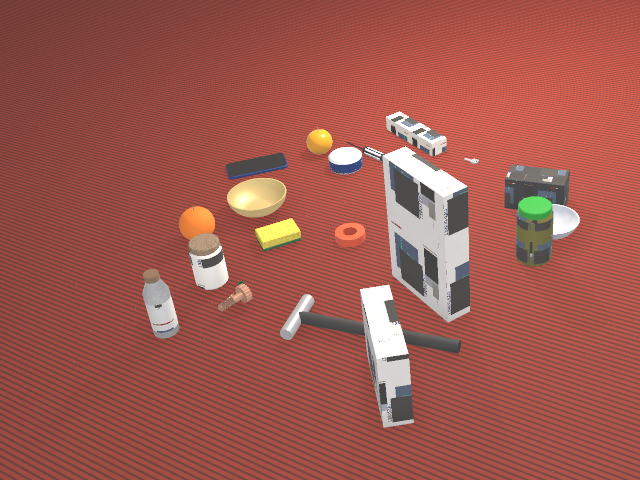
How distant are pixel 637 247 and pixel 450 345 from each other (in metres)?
0.497

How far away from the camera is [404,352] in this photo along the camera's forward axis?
54.66 inches

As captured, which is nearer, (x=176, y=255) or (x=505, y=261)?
(x=505, y=261)

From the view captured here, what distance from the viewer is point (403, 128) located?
2.251 metres

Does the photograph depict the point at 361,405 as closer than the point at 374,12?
Yes

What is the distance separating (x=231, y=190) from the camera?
2.080 meters

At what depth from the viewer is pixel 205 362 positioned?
5.442 feet

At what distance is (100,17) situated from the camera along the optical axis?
3.303 meters

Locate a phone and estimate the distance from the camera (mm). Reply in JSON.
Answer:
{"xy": [256, 166], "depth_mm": 2229}

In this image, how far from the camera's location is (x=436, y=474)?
1.383 m

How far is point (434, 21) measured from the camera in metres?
2.899

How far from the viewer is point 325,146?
7.302ft

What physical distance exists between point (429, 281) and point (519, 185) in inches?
15.26

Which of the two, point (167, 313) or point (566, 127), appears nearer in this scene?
point (167, 313)

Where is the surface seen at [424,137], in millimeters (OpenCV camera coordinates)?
(263, -258, 2191)

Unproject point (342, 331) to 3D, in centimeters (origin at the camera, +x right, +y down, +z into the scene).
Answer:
(4.3, 17.6, 167.8)

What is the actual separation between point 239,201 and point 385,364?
81.4cm

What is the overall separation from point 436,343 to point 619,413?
337 millimetres
